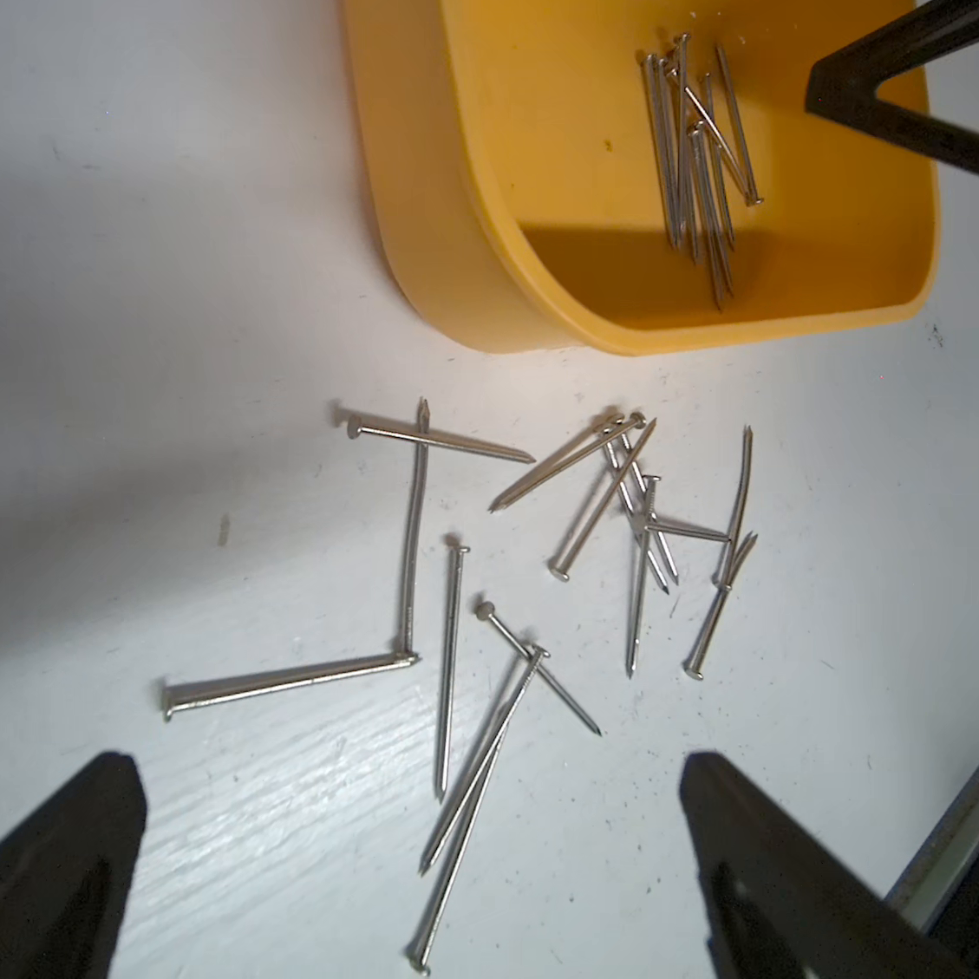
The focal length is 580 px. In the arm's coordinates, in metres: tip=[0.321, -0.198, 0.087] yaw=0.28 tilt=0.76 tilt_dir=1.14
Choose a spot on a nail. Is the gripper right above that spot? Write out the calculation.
Nail: pixel (192, 695)
Where the gripper would land: (273, 667)
Gap right in the picture ≈ -0.021 m
Gap up in the picture ≈ -0.003 m
Picture right, in the arm's axes = (cos(yaw), sin(yaw)) = (cos(0.28), sin(0.28)) = (0.961, 0.276)
Picture up, in the arm's axes = (-sin(yaw), cos(yaw)) = (-0.276, 0.961)
Move = gap right * picture right + gap up * picture up = -0.021 * (0.961, 0.276) + (-0.003) * (-0.276, 0.961) = (-0.019, -0.009) m
Goal = tip + move = (0.321, -0.198) + (-0.019, -0.009) = (0.302, -0.207) m
Length of the move = sqrt((-0.019)^2 + (-0.009)^2) = 0.021 m
Lined up (within 0.02 m)? 0.021 >= 0.02, so no
